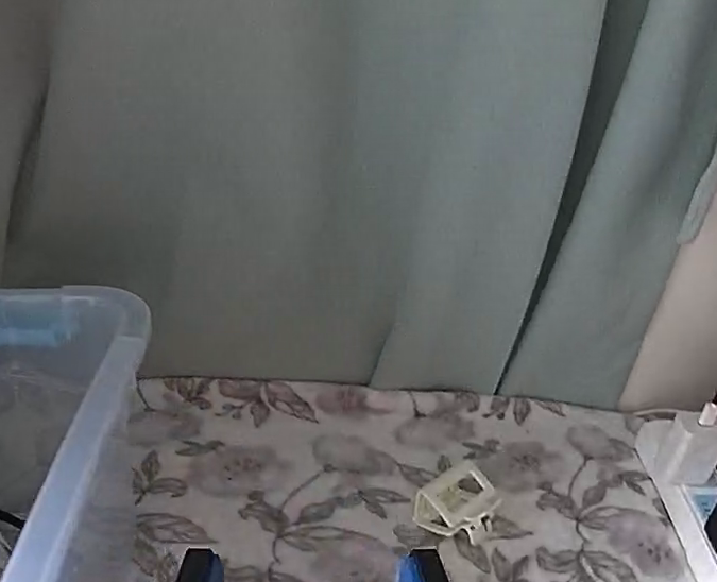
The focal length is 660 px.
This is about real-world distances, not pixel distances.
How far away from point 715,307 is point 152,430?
485mm

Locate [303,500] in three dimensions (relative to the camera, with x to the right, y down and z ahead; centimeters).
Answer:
(-3.7, 14.0, 42.1)

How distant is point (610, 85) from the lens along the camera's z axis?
406mm

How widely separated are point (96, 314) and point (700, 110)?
41.0cm

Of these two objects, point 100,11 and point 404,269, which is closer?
point 100,11

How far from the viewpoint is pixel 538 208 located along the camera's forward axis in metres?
0.434

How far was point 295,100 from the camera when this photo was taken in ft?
1.325

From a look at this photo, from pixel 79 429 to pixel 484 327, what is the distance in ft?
1.094

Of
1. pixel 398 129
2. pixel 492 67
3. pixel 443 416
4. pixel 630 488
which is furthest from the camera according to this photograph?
pixel 443 416

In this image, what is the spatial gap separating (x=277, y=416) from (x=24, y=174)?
0.269m

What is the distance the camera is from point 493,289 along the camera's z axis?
471mm

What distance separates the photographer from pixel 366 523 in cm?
40.9

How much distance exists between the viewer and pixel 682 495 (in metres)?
0.429

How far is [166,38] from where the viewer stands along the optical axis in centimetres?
36.9

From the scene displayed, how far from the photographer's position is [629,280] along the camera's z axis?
1.608 feet

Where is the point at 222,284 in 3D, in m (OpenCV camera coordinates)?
(-0.099, -0.006, 0.470)

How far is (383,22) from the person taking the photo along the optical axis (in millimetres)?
387

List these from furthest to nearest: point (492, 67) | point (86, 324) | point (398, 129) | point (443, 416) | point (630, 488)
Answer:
point (443, 416)
point (630, 488)
point (398, 129)
point (492, 67)
point (86, 324)

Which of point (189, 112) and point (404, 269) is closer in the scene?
point (189, 112)

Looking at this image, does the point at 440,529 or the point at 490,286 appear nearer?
the point at 440,529

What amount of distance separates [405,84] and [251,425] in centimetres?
27.6

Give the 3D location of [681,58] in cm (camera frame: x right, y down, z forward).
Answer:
(21.3, -16.0, 37.6)

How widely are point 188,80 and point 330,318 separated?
0.679 ft
